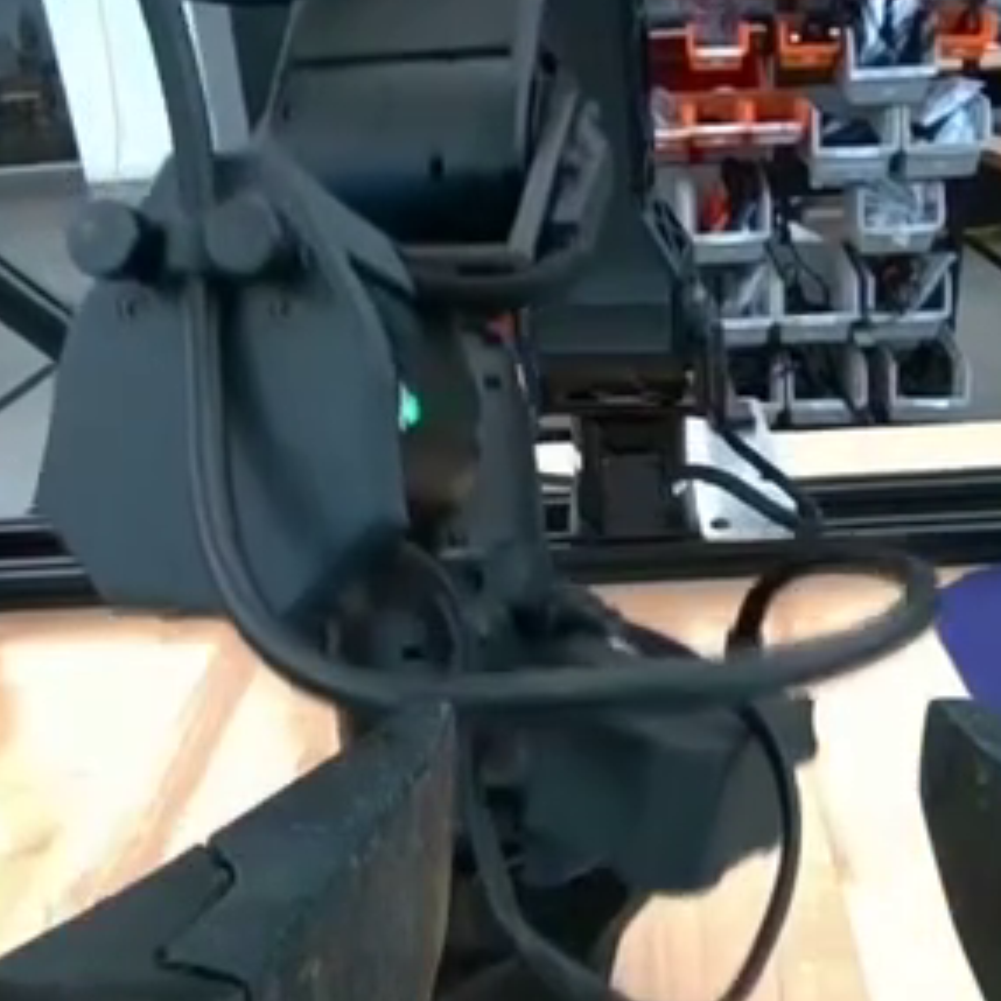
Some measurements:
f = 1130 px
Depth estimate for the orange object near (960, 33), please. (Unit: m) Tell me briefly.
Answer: Its depth is about 1.934 meters.
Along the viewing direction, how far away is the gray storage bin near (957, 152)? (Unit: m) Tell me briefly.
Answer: The camera is 1.940 meters from the gray storage bin near (957, 152).
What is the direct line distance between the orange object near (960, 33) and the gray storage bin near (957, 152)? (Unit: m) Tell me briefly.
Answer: Straight line: 0.205 meters.
